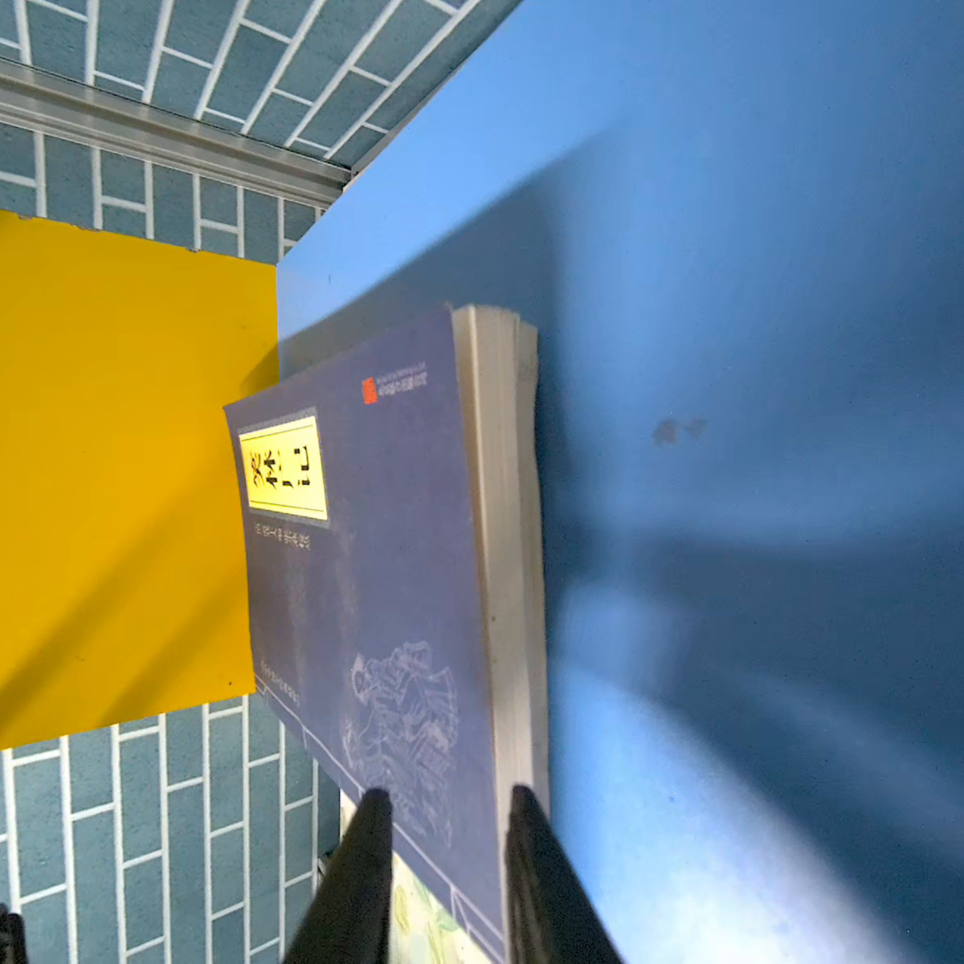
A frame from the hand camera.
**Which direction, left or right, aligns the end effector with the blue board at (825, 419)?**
right

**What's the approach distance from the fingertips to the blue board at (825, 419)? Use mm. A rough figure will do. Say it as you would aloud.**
fourteen millimetres

